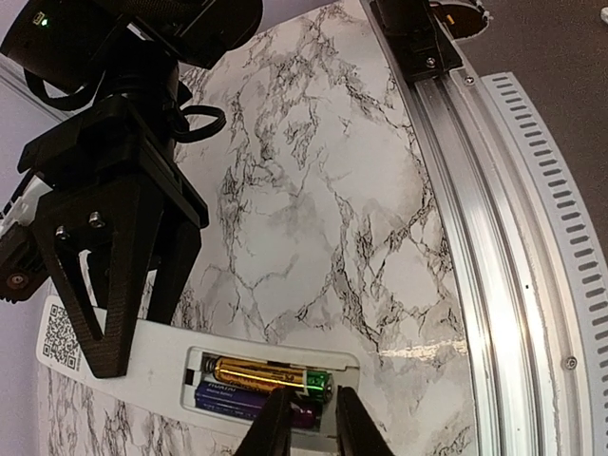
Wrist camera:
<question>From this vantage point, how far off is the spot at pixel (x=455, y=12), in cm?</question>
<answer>32.3 cm or so.</answer>
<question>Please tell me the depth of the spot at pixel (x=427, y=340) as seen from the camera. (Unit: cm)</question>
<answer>21.7 cm or so.</answer>
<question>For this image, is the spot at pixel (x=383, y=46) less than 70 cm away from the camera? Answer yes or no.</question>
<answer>yes</answer>
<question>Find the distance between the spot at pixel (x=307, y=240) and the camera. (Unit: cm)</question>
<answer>Looks like 29.0 cm.</answer>
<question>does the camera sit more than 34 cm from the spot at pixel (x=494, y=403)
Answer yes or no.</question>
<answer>no</answer>
